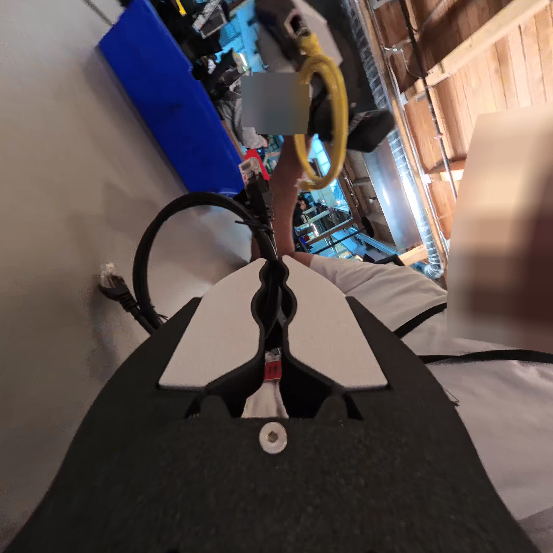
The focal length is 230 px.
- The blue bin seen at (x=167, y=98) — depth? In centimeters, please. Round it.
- Roughly 39 centimeters
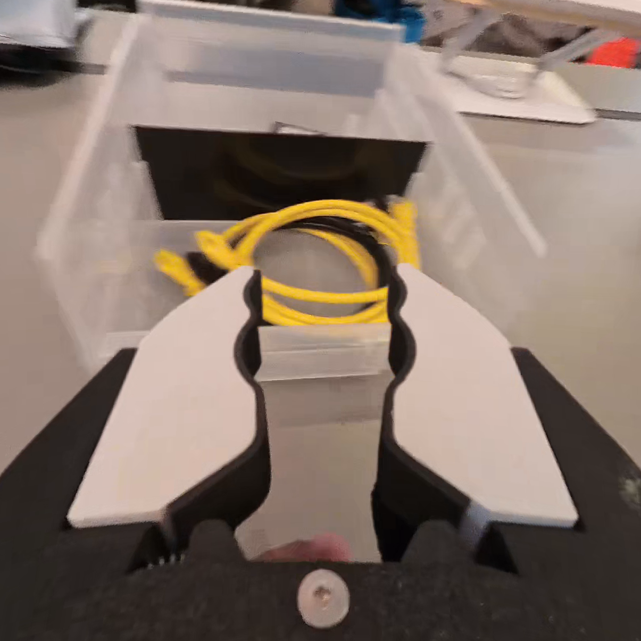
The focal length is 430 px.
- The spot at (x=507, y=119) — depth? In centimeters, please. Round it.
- Roughly 50 centimeters
